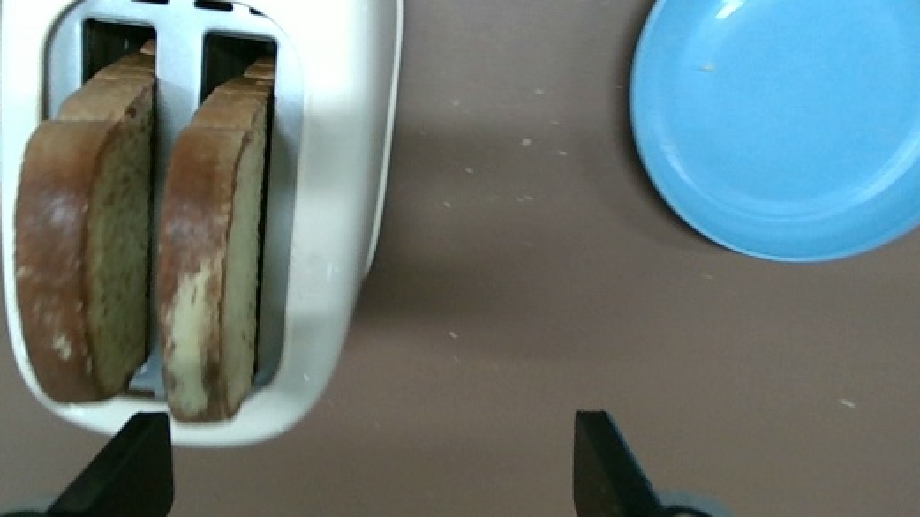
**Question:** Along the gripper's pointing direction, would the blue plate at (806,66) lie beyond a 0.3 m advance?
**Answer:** nope

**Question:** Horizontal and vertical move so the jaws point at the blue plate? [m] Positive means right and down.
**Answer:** 0.227, -0.099

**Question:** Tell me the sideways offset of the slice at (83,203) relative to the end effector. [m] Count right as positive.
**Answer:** -0.082

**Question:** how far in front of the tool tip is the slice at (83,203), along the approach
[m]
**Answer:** 0.028

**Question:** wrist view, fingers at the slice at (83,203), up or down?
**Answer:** up

